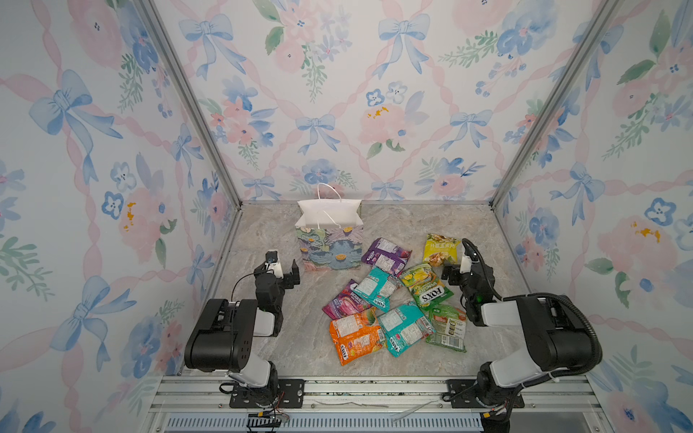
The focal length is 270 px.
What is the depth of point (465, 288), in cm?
80.4
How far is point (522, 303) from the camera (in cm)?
51.9
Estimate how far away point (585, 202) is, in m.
0.79
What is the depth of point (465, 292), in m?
0.80
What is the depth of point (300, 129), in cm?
100.0
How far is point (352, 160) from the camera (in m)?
1.10
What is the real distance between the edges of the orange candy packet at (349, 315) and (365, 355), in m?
0.12
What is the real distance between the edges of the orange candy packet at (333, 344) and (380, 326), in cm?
15.1
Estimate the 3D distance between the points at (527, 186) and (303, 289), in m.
0.95
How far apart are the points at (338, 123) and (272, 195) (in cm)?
46.2
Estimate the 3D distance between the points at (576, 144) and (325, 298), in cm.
93.6
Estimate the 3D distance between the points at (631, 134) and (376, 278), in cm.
77.5
